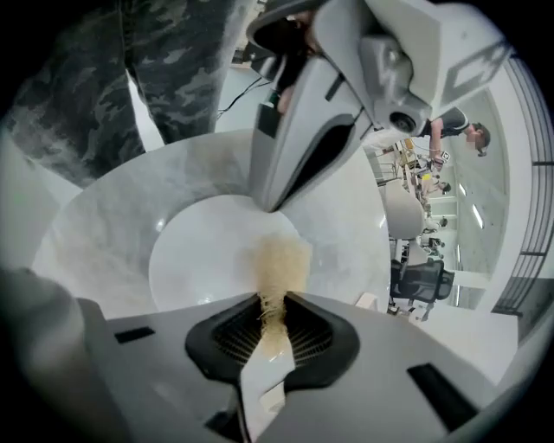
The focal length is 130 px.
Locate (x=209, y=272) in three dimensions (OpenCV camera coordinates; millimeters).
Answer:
(-61, 43, 105)

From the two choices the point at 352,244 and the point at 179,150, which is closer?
the point at 179,150

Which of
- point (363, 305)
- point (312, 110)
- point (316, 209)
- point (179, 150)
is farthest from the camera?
point (363, 305)

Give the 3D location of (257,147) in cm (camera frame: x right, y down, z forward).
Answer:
(-1.2, -4.5, 7.0)

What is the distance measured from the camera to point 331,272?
0.183 meters

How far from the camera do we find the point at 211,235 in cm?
10.8

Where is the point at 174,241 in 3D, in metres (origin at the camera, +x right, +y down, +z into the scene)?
(-0.086, 0.014, 0.093)

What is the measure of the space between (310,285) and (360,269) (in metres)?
0.136

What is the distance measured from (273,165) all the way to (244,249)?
0.275 ft

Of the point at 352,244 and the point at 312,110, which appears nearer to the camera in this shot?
the point at 312,110

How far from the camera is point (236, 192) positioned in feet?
0.398

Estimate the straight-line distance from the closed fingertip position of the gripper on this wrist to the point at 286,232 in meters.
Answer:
0.062

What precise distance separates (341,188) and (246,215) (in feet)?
0.538

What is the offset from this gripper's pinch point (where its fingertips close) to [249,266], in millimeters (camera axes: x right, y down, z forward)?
(-21, -11, 21)

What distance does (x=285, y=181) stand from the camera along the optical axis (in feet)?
0.263

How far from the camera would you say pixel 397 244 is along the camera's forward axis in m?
1.346

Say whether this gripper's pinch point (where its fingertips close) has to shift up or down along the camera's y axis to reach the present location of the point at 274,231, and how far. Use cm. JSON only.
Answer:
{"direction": "up", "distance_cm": 4.6}

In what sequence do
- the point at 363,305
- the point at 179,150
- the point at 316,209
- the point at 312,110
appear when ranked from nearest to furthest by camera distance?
the point at 312,110 → the point at 179,150 → the point at 316,209 → the point at 363,305

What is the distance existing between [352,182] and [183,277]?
0.927 feet

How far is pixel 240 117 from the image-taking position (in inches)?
35.41

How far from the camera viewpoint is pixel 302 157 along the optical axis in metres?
0.068

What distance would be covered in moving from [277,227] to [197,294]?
10.2 centimetres

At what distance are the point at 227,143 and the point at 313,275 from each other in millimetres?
188

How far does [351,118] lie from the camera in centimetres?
5.8

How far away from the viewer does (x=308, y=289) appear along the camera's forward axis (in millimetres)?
161

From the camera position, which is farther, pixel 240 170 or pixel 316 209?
pixel 316 209

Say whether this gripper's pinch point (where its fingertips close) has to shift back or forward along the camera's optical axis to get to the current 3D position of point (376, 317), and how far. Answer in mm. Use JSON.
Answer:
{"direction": "back", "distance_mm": 59}
